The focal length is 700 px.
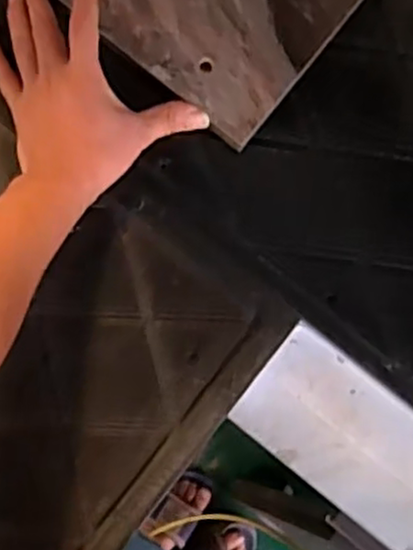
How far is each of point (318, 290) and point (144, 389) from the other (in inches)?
6.61

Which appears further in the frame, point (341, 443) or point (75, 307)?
point (341, 443)

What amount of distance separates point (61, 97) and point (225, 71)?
136 mm

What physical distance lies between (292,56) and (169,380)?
0.283m

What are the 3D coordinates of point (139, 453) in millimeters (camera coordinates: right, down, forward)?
(-54, 145, 552)

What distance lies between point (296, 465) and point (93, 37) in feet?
1.499

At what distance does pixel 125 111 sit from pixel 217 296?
164mm

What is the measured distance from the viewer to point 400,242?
1.999ft

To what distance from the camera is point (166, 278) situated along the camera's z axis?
0.576 m

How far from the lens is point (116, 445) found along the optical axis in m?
0.548

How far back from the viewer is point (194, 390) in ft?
1.862

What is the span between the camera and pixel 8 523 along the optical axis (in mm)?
536

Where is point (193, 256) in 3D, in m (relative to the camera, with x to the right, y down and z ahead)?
(-0.012, -0.014, 0.583)

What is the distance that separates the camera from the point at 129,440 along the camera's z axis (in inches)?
21.68

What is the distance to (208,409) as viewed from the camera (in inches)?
22.35

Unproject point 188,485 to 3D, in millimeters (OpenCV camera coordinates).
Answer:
(-38, 429, 1386)

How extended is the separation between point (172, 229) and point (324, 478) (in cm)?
32.5

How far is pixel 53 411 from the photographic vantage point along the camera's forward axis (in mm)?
550

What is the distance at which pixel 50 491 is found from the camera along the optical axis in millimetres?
543
